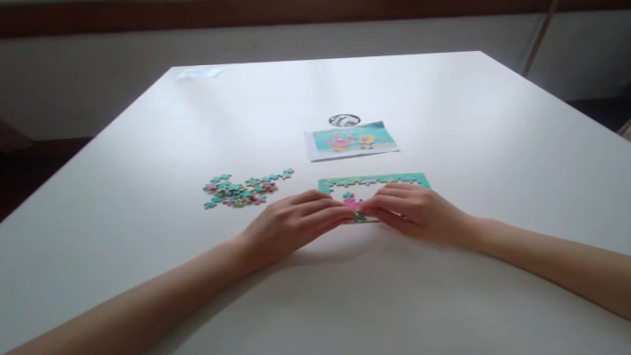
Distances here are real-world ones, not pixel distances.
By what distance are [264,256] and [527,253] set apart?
243 mm

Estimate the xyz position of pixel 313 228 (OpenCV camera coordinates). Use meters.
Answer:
(-0.001, 0.065, 0.258)

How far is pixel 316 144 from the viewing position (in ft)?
1.56

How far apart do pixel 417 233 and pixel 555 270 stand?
0.13 m

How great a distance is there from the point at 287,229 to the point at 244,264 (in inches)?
2.27

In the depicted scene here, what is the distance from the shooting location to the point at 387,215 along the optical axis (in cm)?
27.3

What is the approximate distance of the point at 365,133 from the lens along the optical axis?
19.17 inches

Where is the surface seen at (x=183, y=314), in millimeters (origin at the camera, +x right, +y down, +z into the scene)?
(-113, 158, 243)

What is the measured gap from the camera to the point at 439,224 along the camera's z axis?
0.824ft

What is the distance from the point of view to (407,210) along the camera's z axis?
259 mm

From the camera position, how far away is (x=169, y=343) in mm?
239

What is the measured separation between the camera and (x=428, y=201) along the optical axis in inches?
10.17

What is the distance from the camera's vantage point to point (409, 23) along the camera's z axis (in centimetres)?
138.9

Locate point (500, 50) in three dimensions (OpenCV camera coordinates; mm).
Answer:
(970, -877, 1397)

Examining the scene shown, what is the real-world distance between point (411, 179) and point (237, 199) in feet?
0.79

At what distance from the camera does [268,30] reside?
1.46 metres
